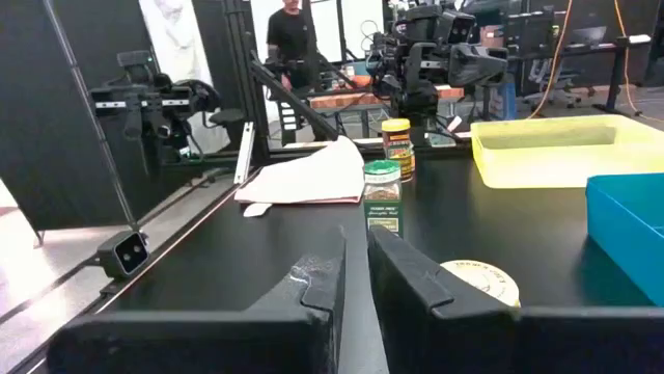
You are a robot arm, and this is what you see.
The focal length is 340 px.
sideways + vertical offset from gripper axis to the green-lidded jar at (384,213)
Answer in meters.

Go 0.050 meters to the right and 0.111 meters down.

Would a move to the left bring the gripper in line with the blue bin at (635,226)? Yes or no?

No.

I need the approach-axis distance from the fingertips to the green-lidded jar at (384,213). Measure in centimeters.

About 25.8 centimeters, forward only.

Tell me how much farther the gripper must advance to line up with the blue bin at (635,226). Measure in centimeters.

Around 16.9 centimeters to go.

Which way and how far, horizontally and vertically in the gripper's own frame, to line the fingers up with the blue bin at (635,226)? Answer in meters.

In gripper coordinates, pointing the fingers straight at the blue bin at (635,226) calls for a shift of 0.258 meters to the right and 0.082 meters down.

